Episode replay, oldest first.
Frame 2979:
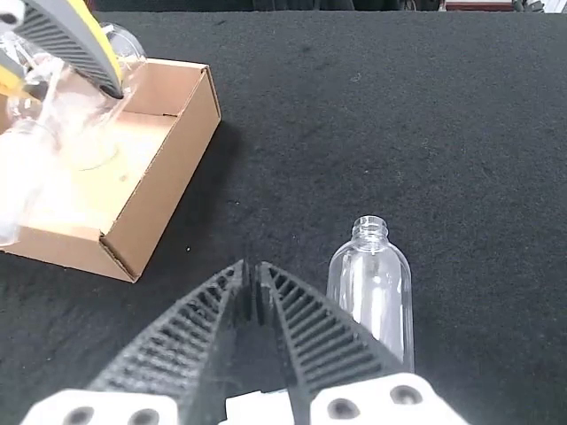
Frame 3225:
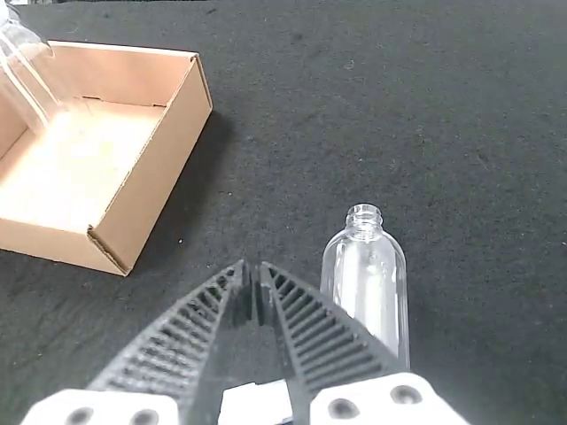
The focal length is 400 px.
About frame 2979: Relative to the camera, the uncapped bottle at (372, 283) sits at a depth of 0.19 m.
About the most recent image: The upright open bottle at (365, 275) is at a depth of 0.18 m.
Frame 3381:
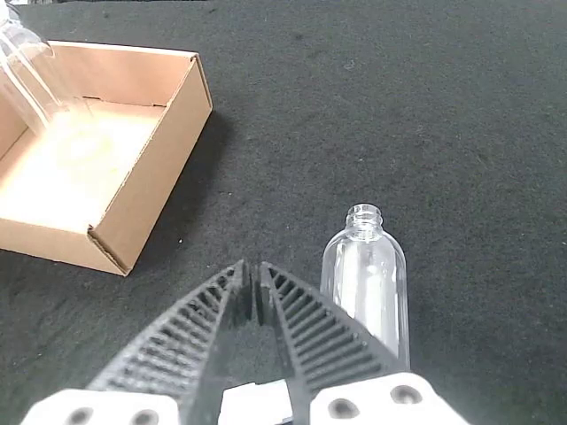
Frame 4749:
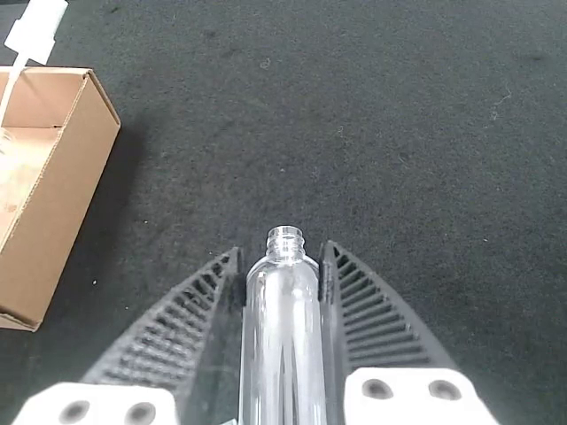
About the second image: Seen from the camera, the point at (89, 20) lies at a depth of 0.41 m.
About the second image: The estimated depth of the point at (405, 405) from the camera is 0.08 m.
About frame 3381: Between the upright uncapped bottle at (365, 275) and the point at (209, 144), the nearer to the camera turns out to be the upright uncapped bottle at (365, 275).
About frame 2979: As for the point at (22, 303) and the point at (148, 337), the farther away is the point at (22, 303).
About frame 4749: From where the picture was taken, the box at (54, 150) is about 0.23 m away.
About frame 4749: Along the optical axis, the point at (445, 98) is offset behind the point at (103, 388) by 0.20 m.
